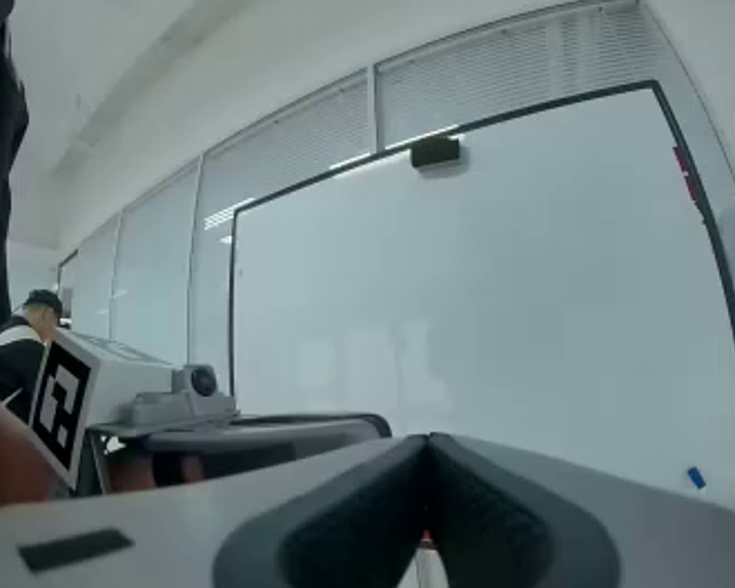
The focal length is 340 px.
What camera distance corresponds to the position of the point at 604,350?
1.665 feet

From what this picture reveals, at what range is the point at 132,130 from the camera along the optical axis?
263.2 centimetres

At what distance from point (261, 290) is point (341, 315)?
0.297m

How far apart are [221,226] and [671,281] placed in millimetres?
1791

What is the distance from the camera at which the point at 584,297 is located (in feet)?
1.761

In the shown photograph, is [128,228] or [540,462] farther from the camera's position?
[128,228]

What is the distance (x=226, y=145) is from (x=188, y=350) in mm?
1121

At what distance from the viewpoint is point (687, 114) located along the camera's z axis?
65.8cm

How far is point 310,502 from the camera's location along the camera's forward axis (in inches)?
2.71

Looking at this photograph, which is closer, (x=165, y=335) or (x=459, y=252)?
(x=459, y=252)

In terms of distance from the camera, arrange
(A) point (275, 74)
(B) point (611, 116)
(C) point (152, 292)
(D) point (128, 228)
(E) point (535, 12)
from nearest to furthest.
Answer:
(B) point (611, 116) < (E) point (535, 12) < (A) point (275, 74) < (C) point (152, 292) < (D) point (128, 228)

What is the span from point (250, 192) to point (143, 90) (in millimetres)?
2177

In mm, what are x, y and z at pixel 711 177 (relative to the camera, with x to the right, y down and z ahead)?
(967, -326, 620)

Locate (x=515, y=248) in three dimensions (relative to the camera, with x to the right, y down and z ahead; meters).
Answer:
(0.291, -0.089, 0.614)

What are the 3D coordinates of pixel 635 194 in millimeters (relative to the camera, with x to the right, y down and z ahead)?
(505, -186, 496)

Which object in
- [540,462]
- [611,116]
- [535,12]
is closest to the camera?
[540,462]

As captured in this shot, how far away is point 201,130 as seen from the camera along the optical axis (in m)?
1.910

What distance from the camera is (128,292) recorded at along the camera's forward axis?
217.7cm

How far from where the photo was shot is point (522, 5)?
950 mm

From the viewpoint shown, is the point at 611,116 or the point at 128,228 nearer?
the point at 611,116

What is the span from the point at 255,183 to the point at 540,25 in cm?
142.7

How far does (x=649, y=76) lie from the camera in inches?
28.60

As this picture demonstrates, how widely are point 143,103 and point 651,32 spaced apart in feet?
12.144
